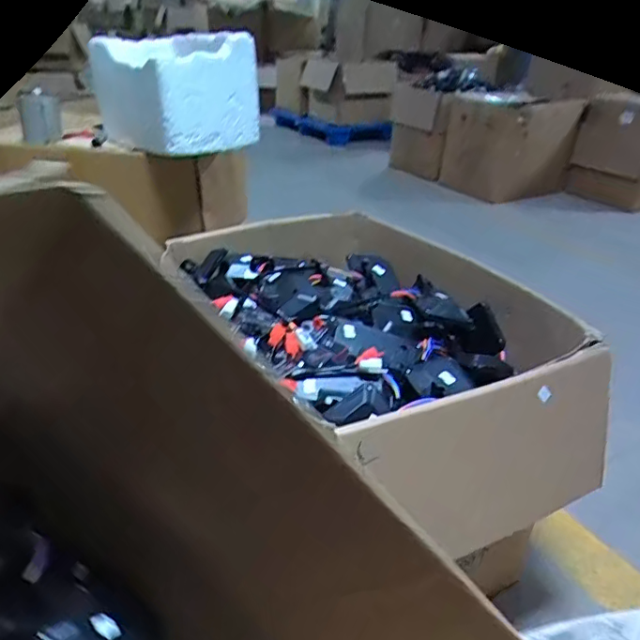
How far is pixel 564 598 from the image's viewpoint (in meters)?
0.959

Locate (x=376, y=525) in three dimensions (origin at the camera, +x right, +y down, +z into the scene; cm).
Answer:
(4.5, 16.3, 43.3)

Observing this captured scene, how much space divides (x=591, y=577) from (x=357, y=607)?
700 millimetres

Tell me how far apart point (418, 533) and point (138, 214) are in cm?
103.3

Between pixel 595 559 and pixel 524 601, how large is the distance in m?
0.173

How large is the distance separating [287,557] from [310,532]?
5.5 cm

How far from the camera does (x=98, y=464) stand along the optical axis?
22.68 inches

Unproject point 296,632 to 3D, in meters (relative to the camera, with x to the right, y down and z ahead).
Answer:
(-0.025, 0.323, 0.562)

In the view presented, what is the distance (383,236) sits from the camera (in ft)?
3.999

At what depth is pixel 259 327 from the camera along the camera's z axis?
2.752ft

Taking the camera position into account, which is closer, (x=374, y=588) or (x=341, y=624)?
(x=374, y=588)

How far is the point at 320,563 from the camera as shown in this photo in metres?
0.496

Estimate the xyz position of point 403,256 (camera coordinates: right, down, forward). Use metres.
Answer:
(0.186, -0.142, 1.222)

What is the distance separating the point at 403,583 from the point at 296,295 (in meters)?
0.502

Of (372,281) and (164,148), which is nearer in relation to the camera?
(372,281)

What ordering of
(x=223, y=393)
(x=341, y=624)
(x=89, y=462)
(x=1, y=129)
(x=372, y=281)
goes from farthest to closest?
(x=1, y=129), (x=372, y=281), (x=89, y=462), (x=341, y=624), (x=223, y=393)

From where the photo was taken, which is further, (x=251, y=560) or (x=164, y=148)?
(x=164, y=148)

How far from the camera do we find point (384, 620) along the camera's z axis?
490mm

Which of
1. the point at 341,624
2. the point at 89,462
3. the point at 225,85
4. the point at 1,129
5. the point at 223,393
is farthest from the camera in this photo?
the point at 1,129

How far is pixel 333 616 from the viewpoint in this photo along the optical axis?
1.713 ft

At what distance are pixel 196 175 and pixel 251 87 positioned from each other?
0.224m

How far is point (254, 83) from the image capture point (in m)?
1.174

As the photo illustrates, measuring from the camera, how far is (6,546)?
60.7 cm
